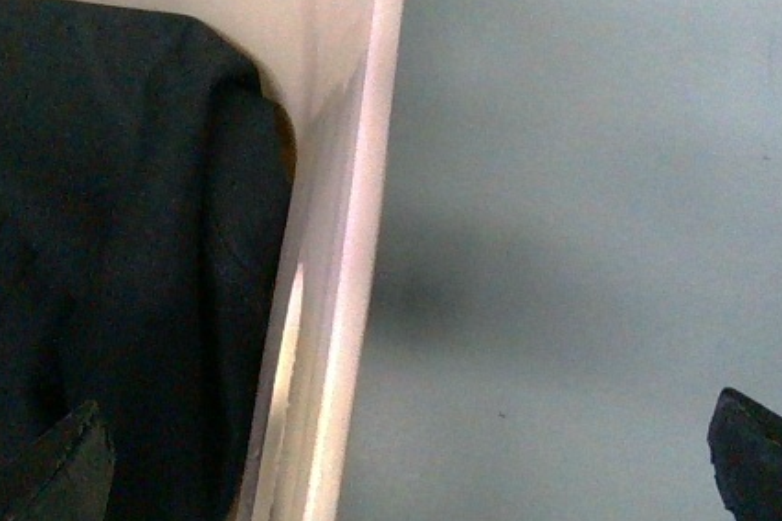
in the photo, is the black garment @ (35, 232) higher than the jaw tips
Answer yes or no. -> yes
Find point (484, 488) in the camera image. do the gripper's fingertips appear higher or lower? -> higher
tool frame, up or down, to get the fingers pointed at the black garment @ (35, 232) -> down
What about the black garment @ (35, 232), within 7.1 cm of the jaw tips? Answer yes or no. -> no
